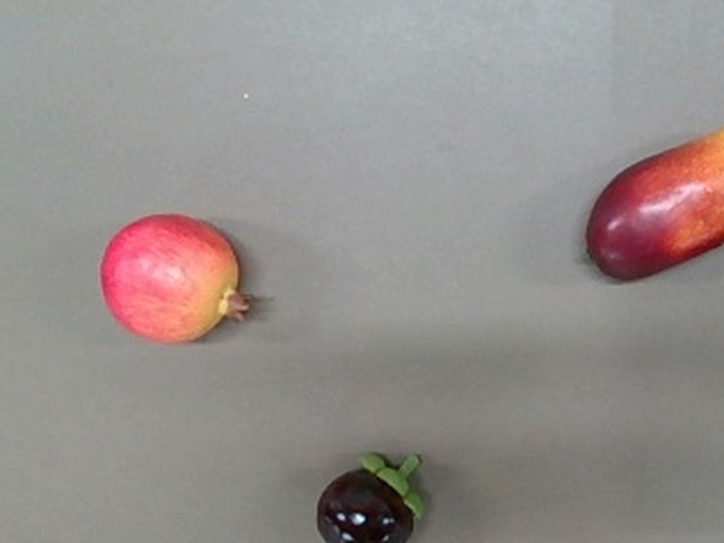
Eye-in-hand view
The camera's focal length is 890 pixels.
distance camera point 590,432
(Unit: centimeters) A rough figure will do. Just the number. 56
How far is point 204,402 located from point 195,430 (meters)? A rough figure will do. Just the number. 0.02
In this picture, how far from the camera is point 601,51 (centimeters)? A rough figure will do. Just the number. 52
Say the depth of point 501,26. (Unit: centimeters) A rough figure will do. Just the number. 53
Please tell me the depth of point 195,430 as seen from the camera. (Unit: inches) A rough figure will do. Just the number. 24
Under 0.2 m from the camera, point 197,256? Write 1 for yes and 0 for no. 0
